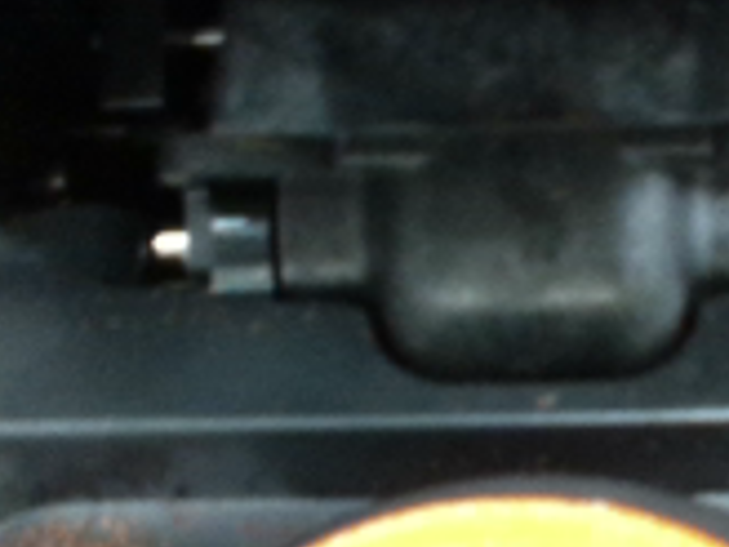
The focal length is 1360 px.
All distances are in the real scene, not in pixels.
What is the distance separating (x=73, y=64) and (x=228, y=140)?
0.047 m

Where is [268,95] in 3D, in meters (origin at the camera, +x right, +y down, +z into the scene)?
(-0.005, -0.009, 0.072)

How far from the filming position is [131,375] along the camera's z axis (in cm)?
10.0

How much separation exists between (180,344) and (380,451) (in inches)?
0.65

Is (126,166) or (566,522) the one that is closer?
(566,522)

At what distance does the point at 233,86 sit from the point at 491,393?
1.28 inches

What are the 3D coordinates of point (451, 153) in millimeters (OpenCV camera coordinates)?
(6, -8, 93)

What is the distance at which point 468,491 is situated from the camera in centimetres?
8.4

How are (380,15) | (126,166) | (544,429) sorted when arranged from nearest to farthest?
(380,15)
(544,429)
(126,166)

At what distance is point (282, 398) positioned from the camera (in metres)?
0.097

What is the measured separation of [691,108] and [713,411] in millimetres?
29

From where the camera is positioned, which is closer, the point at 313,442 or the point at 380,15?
the point at 380,15

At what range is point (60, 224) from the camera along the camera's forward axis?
0.108 metres

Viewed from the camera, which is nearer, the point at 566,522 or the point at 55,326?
the point at 566,522

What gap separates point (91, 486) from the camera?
103 millimetres

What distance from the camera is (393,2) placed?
0.241ft

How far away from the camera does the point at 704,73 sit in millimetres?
69

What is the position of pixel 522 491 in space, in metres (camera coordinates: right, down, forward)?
(0.010, 0.013, 0.083)

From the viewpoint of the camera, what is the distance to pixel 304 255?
0.101 m

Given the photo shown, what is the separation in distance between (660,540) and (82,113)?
63 mm

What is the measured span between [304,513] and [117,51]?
4.1 centimetres

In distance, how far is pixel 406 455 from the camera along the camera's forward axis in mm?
97

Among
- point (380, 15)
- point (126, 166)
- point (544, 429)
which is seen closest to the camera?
point (380, 15)
